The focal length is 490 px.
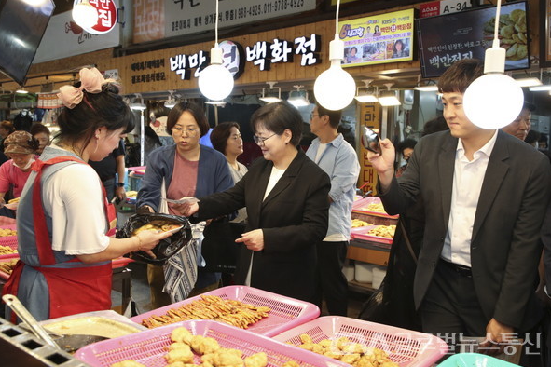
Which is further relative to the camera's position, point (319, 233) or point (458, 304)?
point (319, 233)

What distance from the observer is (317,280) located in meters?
3.15

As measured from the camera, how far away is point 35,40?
2.88 m

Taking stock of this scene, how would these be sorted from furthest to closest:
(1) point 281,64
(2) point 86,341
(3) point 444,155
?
(1) point 281,64 > (3) point 444,155 > (2) point 86,341

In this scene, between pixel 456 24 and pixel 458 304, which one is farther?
pixel 456 24

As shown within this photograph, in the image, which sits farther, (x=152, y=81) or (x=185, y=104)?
(x=152, y=81)

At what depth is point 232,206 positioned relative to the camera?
3244 mm

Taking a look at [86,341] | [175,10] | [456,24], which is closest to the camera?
[86,341]

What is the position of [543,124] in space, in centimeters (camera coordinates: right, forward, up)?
(387, 705, 86)

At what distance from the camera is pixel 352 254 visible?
528 cm

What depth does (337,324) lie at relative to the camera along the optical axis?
216cm

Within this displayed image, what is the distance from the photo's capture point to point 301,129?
3.15 meters

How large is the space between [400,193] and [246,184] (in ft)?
3.56

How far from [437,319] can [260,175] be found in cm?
135

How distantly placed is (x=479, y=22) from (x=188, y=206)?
161 inches

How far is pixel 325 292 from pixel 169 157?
1850mm

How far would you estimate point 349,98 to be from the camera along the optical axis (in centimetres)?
260

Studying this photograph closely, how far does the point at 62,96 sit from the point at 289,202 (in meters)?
1.36

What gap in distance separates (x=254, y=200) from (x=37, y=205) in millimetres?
1292

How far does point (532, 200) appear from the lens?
229 cm

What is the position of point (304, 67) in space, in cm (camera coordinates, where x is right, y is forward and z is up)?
(46, 773, 184)

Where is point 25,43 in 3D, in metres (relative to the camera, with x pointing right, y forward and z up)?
(-1.42, 2.75, 0.79)

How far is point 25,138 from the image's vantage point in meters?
4.92
